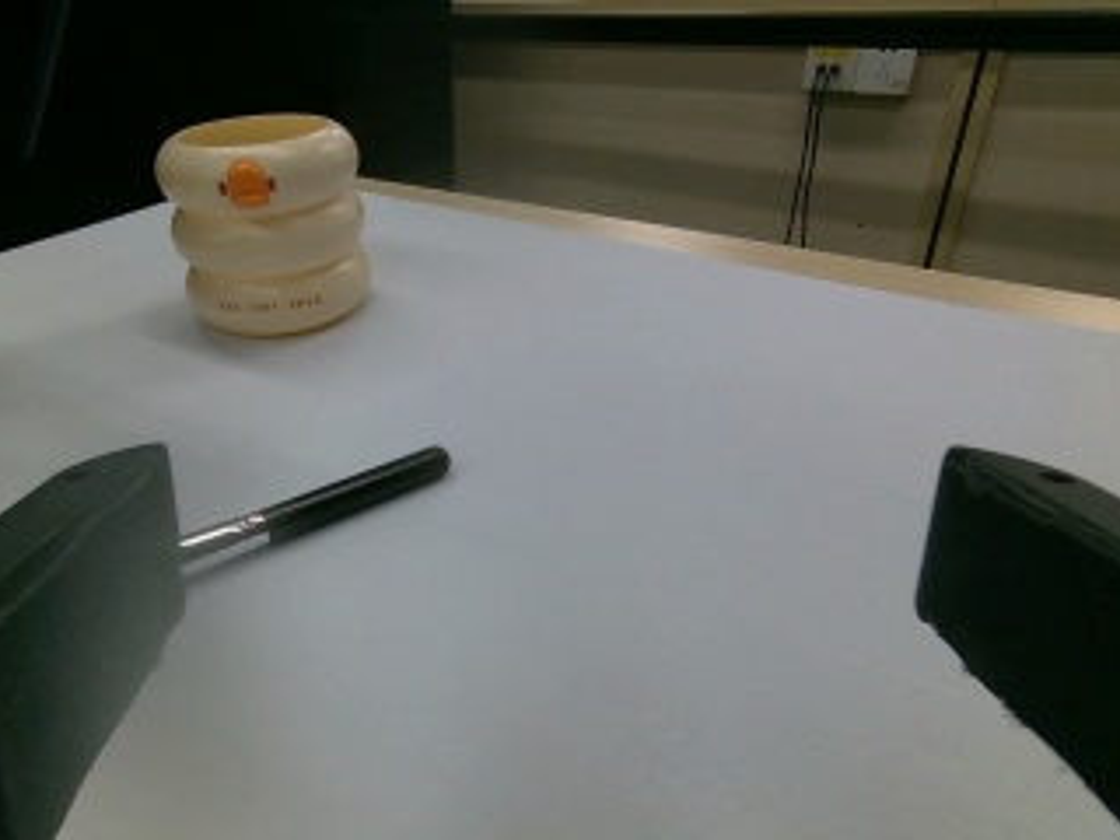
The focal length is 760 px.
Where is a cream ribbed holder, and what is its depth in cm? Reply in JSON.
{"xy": [253, 173], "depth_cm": 35.4}
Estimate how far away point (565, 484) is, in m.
0.284
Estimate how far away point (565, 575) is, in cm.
24.4
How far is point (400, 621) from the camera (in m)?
0.231
